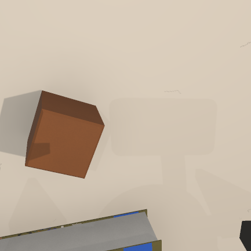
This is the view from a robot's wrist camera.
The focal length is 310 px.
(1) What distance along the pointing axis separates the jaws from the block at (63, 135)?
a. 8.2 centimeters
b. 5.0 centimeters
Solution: a
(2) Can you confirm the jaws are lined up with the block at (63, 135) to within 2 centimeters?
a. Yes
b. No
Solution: a
